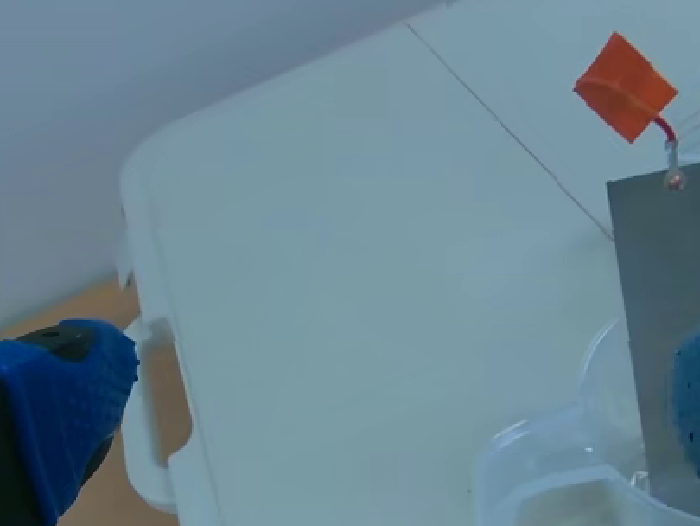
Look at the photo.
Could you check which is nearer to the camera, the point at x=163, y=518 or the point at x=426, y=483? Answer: point at x=426, y=483
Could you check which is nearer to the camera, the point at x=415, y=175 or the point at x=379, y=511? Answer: point at x=379, y=511
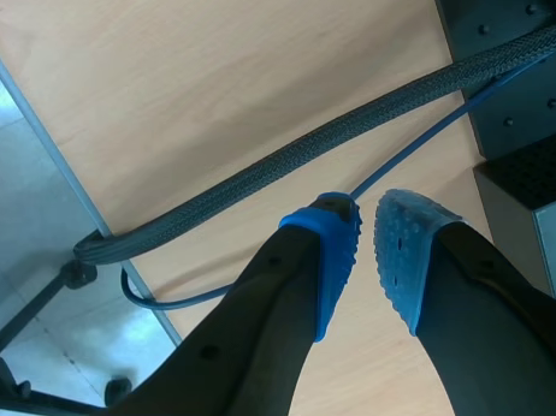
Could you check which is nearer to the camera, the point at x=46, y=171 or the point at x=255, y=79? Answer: point at x=255, y=79
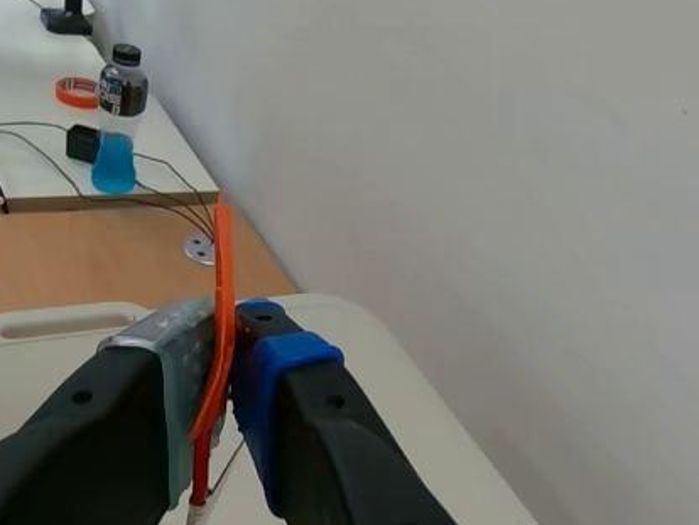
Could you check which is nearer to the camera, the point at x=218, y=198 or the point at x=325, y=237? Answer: point at x=325, y=237
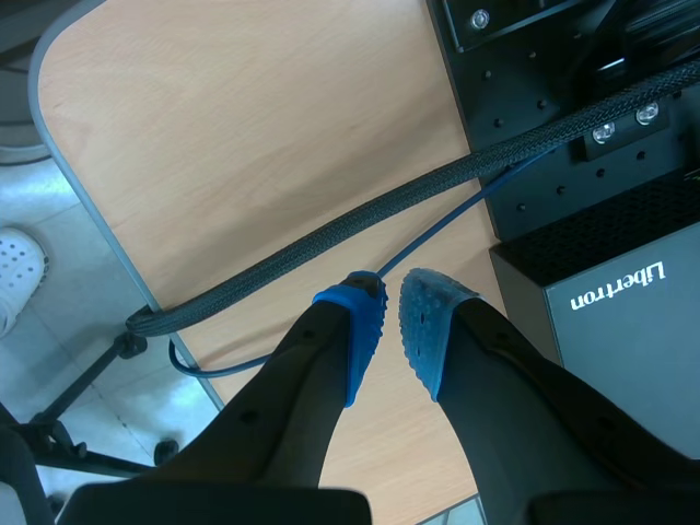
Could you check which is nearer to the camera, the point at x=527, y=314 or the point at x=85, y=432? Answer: point at x=527, y=314
